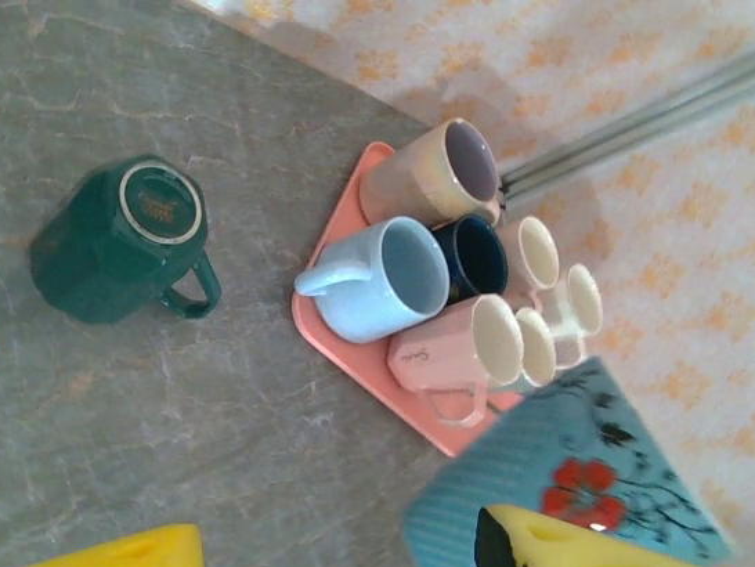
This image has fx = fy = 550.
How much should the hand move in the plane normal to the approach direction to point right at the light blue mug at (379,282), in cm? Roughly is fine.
Right: 3 cm, down: 8 cm.

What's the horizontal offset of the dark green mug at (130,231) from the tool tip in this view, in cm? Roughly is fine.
Left: 11 cm.

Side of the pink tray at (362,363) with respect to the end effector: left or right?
Right.

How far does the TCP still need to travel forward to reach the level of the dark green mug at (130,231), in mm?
About 206 mm.

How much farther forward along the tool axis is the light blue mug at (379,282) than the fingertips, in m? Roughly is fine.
About 0.35 m.

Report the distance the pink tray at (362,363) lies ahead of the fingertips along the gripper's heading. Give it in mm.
About 388 mm.

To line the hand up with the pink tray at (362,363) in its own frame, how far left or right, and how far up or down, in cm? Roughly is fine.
Right: 2 cm, down: 18 cm.

